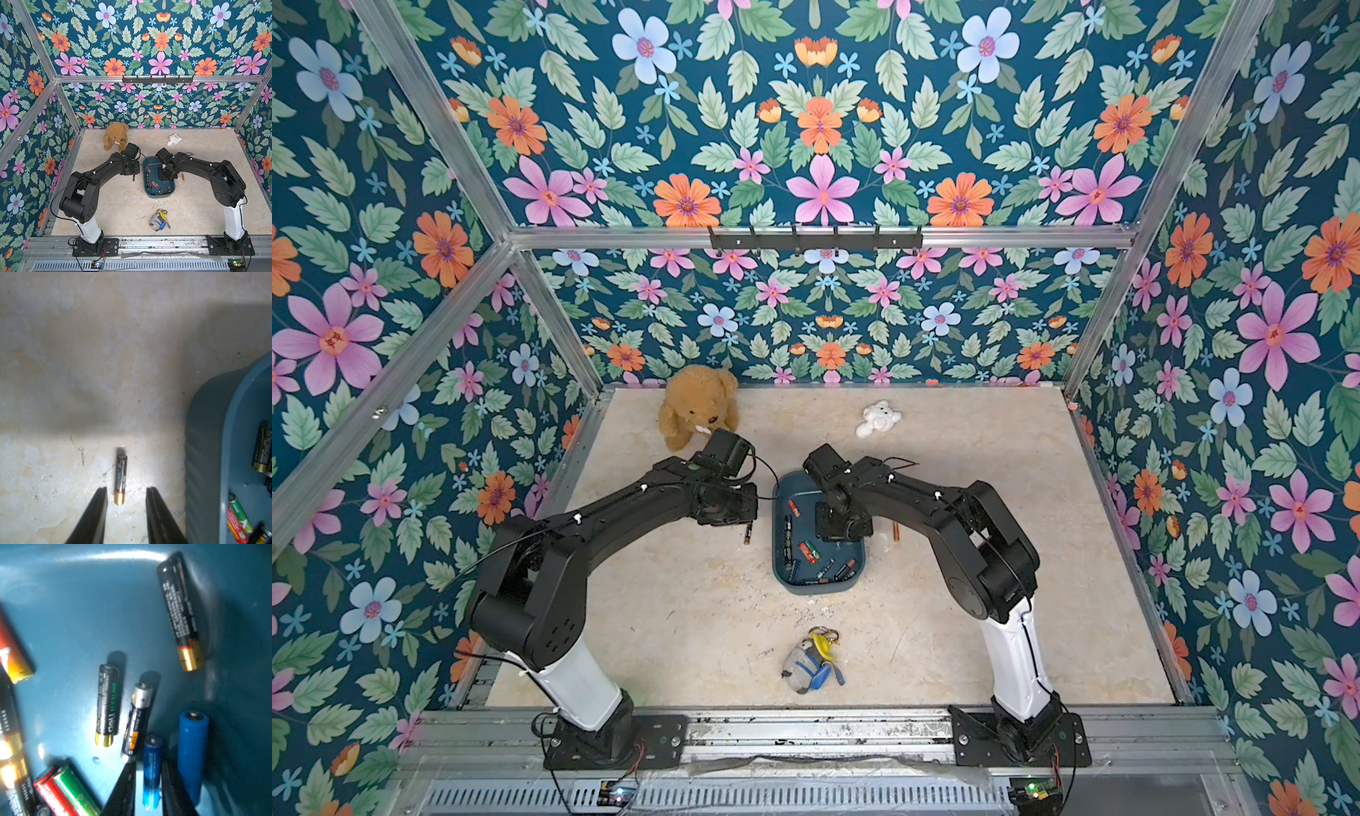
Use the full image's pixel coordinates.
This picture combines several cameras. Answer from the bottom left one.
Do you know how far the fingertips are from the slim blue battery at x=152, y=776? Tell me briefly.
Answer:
From the fingertips, the distance to the slim blue battery at x=152, y=776 comes to 10mm.
